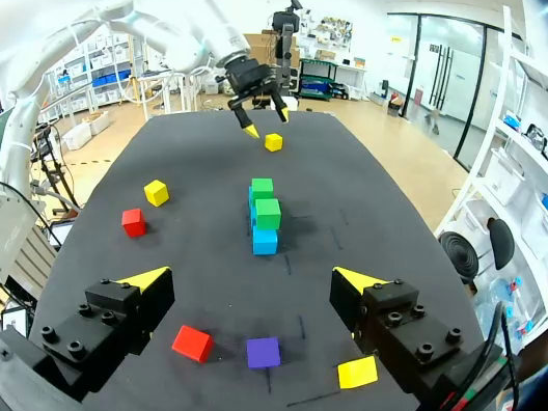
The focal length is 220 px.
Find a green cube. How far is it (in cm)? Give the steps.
Pixel: (268, 211)
Edge pixels: (268, 198), (268, 229)
Apparent size = 229 - 198 = 31 px
Physical size ≈ 4.1 cm
Depth = focal length · physical size / apparent size = 220 · 4.1 / 31 = 29.1 cm
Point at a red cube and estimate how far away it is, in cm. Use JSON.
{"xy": [132, 217], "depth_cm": 29.5}
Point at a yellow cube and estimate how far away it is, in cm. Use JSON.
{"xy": [155, 190], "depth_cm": 34.6}
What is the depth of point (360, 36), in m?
3.35
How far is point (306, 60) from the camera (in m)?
3.51
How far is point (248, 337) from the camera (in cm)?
20.2
